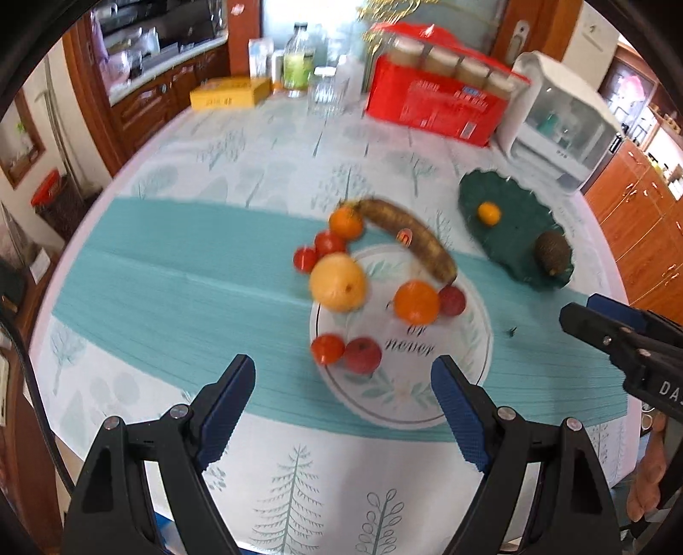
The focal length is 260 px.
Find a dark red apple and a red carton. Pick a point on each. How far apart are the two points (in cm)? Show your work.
Dark red apple: pixel (363, 353), depth ≈ 21.7 cm
Red carton: pixel (418, 99), depth ≈ 39.5 cm
Gap in the image plane ≈ 44.3 cm
Depth gap = 39.5 − 21.7 = 17.8 cm
Total distance = √(gap in the image plane² + depth gap²) = √(44.3² + 17.8²) = 47.7 cm
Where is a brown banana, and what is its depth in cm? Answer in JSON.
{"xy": [385, 214], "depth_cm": 29.3}
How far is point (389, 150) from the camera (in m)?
0.41
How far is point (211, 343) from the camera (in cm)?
23.2
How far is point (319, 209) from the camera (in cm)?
32.4
